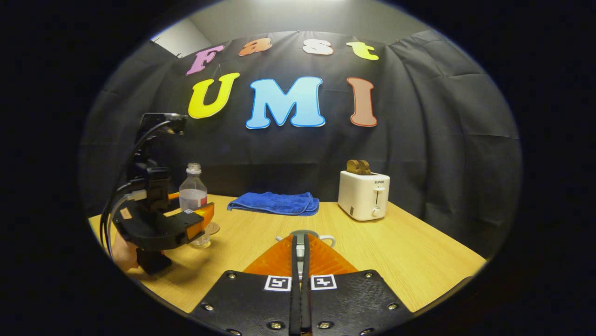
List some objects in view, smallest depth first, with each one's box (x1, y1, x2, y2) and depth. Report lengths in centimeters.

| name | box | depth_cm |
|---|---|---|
| white toaster | [338, 171, 390, 221] | 40.8 |
| blue towel | [227, 192, 319, 216] | 54.5 |
| yellow letter U | [188, 72, 240, 119] | 57.7 |
| blue letter M | [246, 77, 325, 129] | 59.4 |

